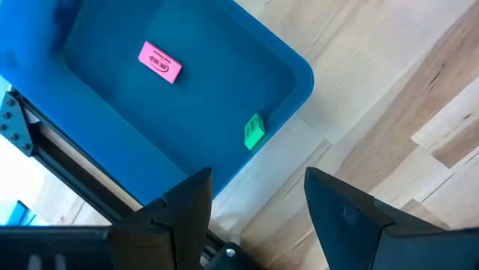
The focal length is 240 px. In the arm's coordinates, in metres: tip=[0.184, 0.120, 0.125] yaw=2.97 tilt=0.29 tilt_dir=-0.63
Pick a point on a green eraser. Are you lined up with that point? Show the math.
Green eraser: pixel (254, 131)
Spot straight below the gripper: (288, 126)
Error right in the image ~ -0.025 m
Error up in the image ~ 0.001 m
Image right, in the arm's axes = (cos(yaw), sin(yaw)) = (cos(2.97), sin(2.97)) = (-0.985, 0.171)
Image up, in the arm's axes = (-sin(yaw), cos(yaw)) = (-0.171, -0.985)
Move = error right * image right + error up * image up = -0.025 * (-0.985, 0.171) + 0.001 * (-0.171, -0.985) = (0.024, -0.005) m
New position = tip + move = (0.184, 0.120) + (0.024, -0.005) = (0.208, 0.115) m
Distance to move = sqrt(0.024**2 + (-0.005)**2) = 0.025 m
Lined up (within 0.02 m)? 0.025 >= 0.02, so no
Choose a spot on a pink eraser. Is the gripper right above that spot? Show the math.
Pink eraser: pixel (159, 61)
Spot straight below the gripper: (288, 126)
Error right in the image ~ -0.131 m
Error up in the image ~ 0.064 m
Image right, in the arm's axes = (cos(yaw), sin(yaw)) = (cos(2.97), sin(2.97)) = (-0.985, 0.171)
Image up, in the arm's axes = (-sin(yaw), cos(yaw)) = (-0.171, -0.985)
Move = error right * image right + error up * image up = -0.131 * (-0.985, 0.171) + 0.064 * (-0.171, -0.985) = (0.118, -0.085) m
New position = tip + move = (0.184, 0.120) + (0.118, -0.085) = (0.302, 0.035) m
Distance to move = sqrt(0.118**2 + (-0.085)**2) = 0.145 m
Lined up (within 0.02 m)? 0.145 >= 0.02, so no
